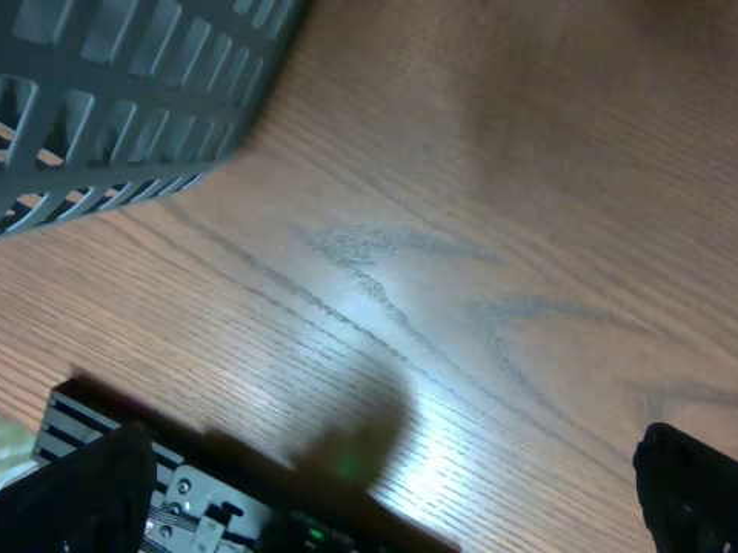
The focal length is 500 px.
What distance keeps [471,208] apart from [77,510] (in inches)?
9.99

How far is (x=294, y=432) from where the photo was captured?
1.122 ft

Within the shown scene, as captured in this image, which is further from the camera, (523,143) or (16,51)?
(523,143)

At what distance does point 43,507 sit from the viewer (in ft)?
0.23

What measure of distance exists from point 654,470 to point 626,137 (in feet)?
0.79

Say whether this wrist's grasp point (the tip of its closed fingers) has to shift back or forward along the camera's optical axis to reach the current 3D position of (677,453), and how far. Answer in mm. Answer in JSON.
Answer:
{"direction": "back", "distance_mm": 17}

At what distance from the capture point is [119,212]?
33.4 cm

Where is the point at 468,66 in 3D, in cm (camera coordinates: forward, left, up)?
(28.2, -5.7, 12.0)

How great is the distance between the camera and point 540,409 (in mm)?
310

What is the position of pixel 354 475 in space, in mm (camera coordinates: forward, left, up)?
(340, 10, -136)

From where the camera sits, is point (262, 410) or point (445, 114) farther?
point (262, 410)

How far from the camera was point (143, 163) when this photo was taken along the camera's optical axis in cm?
21.5

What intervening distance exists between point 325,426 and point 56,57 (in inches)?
10.29

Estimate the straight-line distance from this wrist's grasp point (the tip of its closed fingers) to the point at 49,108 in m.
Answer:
0.14

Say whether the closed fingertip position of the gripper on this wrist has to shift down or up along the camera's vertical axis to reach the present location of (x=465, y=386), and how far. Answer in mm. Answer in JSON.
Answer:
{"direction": "down", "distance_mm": 36}

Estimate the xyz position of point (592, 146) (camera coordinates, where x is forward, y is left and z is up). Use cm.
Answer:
(27.8, -12.7, 7.4)

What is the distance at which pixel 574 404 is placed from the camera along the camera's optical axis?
30.6 centimetres

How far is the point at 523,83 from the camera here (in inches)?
10.97

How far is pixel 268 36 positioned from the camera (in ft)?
0.85

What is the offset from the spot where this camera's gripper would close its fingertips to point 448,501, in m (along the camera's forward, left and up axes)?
(0.237, -0.050, -0.117)

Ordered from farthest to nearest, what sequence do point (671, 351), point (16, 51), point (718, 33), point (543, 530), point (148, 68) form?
point (543, 530), point (671, 351), point (718, 33), point (148, 68), point (16, 51)

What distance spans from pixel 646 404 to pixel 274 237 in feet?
0.83

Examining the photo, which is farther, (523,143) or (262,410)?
(262,410)

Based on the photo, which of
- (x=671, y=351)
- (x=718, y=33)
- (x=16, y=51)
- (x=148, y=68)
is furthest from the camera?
(x=671, y=351)

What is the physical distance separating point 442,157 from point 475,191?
0.093 feet

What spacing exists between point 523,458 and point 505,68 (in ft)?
0.79

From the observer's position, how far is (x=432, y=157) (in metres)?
0.29
